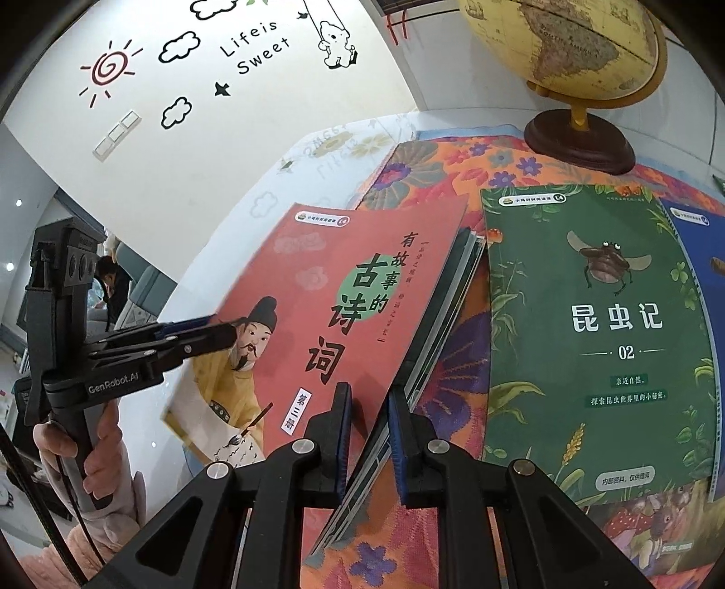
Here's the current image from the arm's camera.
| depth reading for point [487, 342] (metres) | 0.153 |
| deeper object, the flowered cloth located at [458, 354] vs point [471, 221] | point [471, 221] |
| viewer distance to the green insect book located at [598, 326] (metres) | 0.117 |
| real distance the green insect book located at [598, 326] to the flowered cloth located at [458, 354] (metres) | 0.088 |
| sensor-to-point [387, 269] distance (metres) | 0.160 |
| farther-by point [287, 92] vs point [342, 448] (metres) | 1.062 |
